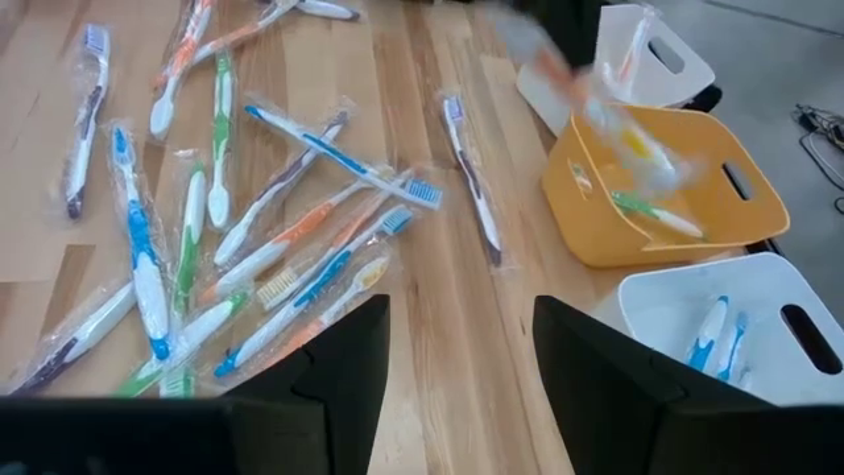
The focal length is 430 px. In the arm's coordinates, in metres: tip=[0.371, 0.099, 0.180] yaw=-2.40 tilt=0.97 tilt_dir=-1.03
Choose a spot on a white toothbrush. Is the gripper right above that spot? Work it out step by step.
White toothbrush: at (148, 281)
Spot straight below the gripper: (354, 435)
Error right in the image: about -0.133 m
Error up in the image: about 0.074 m
Image right, in the arm's axes = (cos(yaw), sin(yaw)) = (cos(-2.40), sin(-2.40)) = (-0.737, -0.675)
Image up, in the arm's axes = (-sin(yaw), cos(yaw)) = (0.675, -0.737)
Move = error right * image right + error up * image up = -0.133 * (-0.737, -0.675) + 0.074 * (0.675, -0.737) = (0.148, 0.035) m
New position = tip + move = (0.371, 0.099) + (0.148, 0.035) = (0.519, 0.134) m
Distance to move = sqrt(0.148^2 + 0.035^2) = 0.152 m
Lined up (within 0.02 m)? 0.152 >= 0.02, so no
